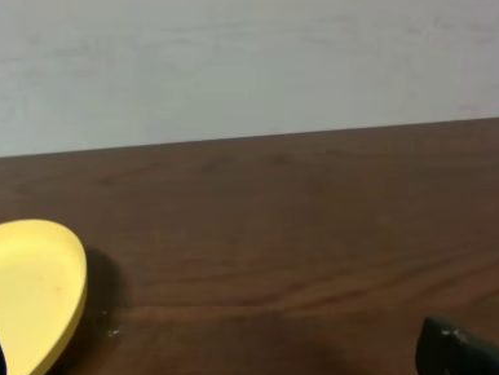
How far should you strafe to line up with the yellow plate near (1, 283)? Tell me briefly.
Something like 15.9 centimetres left.
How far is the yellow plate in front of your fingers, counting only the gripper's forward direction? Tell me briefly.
That'd be 20.7 centimetres.
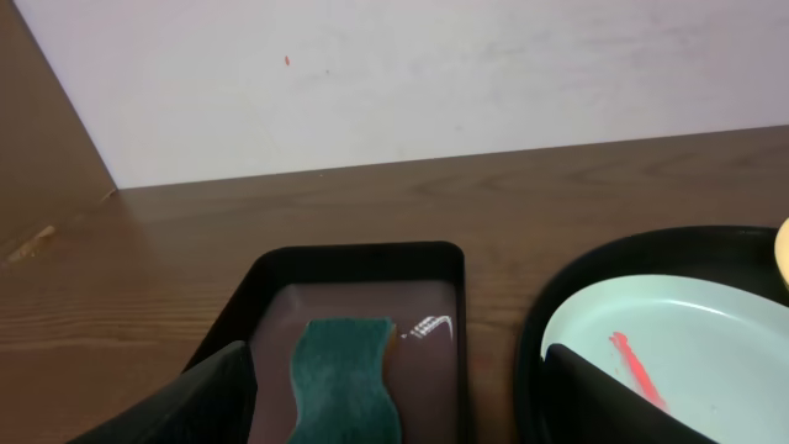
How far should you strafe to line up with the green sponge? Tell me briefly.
Something like 3.3 centimetres left.
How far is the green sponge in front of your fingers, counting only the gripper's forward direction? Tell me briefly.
That'd be 10.0 centimetres.
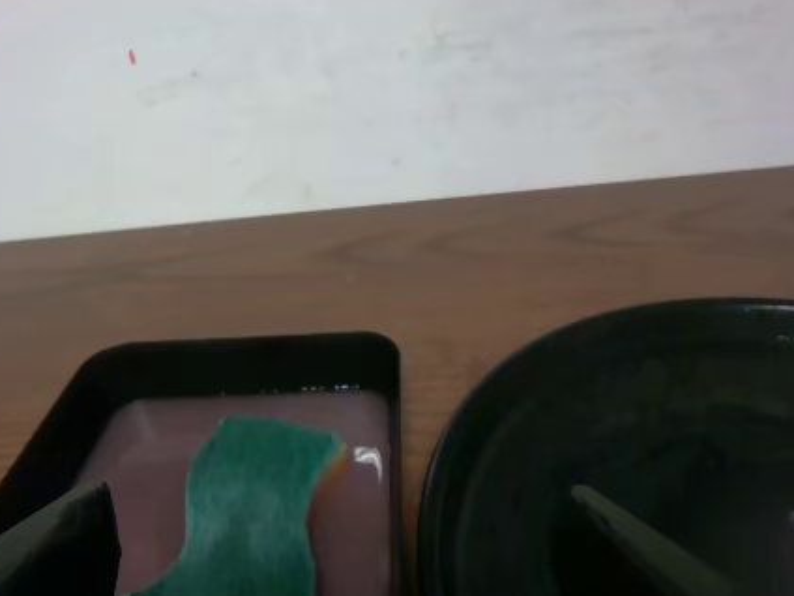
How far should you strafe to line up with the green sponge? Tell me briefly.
Something like 4.0 centimetres left.
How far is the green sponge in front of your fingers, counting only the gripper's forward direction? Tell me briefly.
That'd be 9.3 centimetres.
